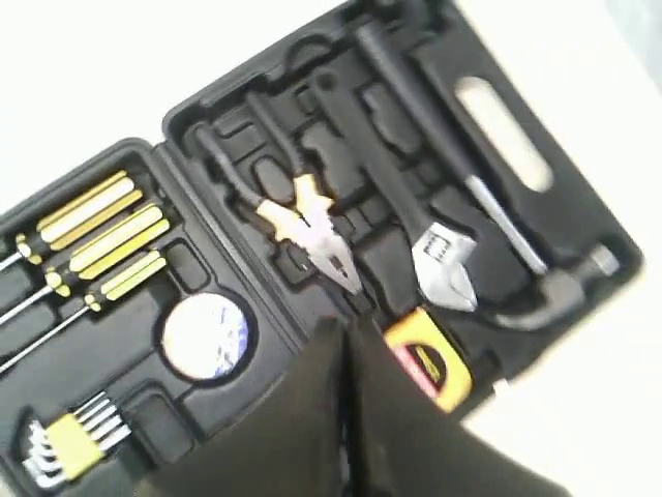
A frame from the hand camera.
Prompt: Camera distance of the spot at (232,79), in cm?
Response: ~34.4 cm

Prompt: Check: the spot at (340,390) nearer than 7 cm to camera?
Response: No

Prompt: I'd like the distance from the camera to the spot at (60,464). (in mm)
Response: ~304 mm

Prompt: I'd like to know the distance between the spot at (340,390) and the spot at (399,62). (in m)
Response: ~0.293 m

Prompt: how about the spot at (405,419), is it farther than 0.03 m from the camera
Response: Yes

